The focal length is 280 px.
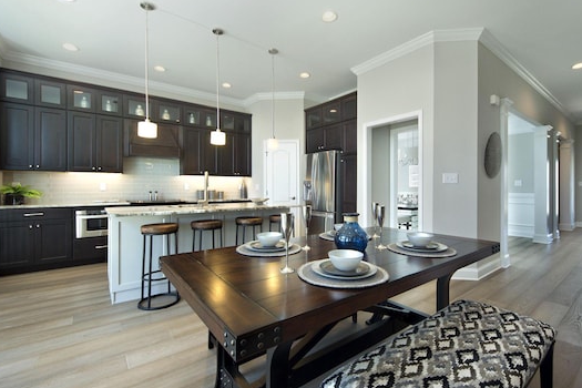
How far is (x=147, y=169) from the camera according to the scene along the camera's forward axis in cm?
515

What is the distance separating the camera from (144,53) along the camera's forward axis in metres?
4.00

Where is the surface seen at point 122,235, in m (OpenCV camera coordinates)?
(-1.61, 0.39, 2.79)

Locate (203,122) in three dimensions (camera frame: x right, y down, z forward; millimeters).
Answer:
(-1637, -1358, 5384)

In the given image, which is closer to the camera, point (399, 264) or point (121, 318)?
point (399, 264)

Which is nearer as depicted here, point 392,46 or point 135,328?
point 135,328

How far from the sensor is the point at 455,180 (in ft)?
10.7

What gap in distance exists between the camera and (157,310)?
2647mm

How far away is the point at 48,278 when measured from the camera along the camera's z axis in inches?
141

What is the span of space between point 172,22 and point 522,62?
4707mm

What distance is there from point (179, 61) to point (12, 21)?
68.4 inches

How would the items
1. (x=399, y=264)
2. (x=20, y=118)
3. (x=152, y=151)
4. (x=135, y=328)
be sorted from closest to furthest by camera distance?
(x=399, y=264), (x=135, y=328), (x=20, y=118), (x=152, y=151)

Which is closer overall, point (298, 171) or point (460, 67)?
point (460, 67)

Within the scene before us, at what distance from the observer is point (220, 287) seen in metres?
1.12

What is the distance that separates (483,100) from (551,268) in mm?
2458

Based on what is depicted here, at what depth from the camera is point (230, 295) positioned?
1042mm

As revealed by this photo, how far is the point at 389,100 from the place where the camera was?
3.75 m

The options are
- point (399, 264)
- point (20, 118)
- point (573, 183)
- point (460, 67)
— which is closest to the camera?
point (399, 264)

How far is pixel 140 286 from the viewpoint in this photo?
2.89 m

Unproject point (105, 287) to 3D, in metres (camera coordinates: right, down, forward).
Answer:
(-2.04, 1.04, 3.26)

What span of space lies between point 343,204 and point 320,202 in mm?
470

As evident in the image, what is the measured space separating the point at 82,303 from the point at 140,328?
95 cm

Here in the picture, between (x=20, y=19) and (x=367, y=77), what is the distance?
4215 millimetres
